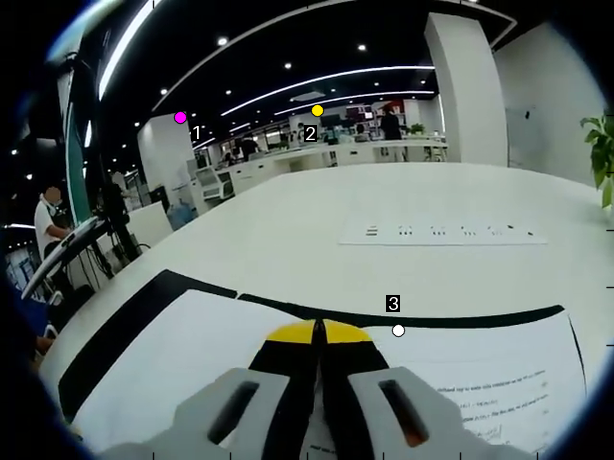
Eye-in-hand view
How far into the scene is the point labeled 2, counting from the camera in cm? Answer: ~512.2cm
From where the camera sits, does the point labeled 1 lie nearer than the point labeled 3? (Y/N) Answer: N
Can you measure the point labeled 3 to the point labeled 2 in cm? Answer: ~624.2cm
